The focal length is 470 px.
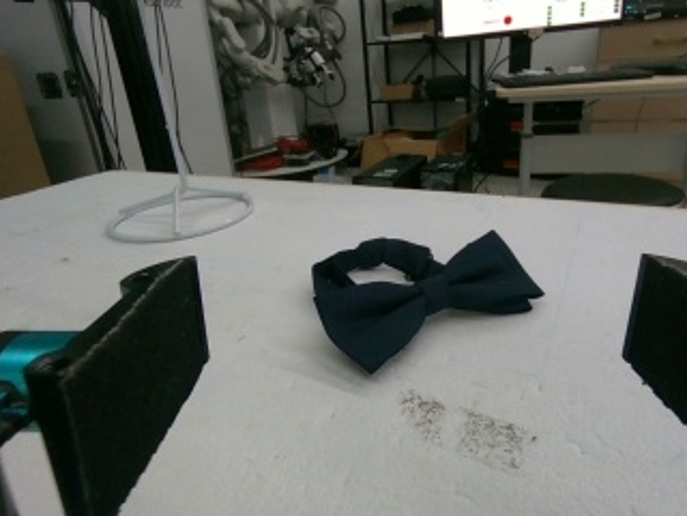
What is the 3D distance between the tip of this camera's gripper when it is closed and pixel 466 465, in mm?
87

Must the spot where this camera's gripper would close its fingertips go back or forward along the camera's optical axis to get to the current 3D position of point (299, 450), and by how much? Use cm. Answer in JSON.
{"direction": "forward", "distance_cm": 6.4}

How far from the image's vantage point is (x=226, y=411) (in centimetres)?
20.0

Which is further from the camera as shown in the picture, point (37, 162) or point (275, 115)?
point (275, 115)

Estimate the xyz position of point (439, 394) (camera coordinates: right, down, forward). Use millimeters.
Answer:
(40, 57, 195)

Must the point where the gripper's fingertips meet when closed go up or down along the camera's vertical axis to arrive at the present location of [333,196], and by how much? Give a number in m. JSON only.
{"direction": "up", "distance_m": 0.069}

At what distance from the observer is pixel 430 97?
310.6cm

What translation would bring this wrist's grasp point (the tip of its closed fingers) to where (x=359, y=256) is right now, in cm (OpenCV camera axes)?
(-0.3, -0.7, 19.6)

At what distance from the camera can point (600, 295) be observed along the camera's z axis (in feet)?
0.830

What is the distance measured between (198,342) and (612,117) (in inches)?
99.09

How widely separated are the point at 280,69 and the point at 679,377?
318.0cm

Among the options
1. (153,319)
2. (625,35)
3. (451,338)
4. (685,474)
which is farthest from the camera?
(625,35)

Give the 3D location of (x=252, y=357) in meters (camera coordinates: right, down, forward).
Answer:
(-0.045, 0.050, 0.234)

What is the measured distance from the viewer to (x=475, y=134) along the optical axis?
2.866 metres

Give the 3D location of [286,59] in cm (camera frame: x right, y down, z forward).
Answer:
(-36.7, -129.3, 304.5)

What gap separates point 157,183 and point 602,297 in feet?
1.756

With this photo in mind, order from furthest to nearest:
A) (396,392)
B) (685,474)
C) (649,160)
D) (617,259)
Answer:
(649,160) → (617,259) → (396,392) → (685,474)

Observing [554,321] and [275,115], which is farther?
[275,115]

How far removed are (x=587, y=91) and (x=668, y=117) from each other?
1.097m

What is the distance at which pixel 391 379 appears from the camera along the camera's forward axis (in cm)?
20.8

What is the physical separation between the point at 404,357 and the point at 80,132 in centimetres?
242.3

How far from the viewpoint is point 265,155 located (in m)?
3.162

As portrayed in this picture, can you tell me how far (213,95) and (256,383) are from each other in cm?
262.6

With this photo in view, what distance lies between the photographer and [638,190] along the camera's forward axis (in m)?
1.085

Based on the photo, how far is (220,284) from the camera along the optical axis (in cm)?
31.6

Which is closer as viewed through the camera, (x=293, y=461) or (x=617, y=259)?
(x=293, y=461)

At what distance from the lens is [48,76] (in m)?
2.140
